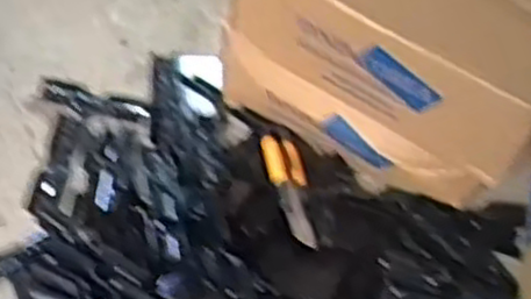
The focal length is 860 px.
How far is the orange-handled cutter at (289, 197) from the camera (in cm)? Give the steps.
Opposite edges: (274, 134), (308, 247)
Real span across the line of sight ≈ 11.9 cm
Apparent span = sqrt((308 - 274)^2 + (247 - 134)^2) = 118 px
Depth = focal length * real span / apparent span = 860 * 11.9 / 118 = 86.7 cm
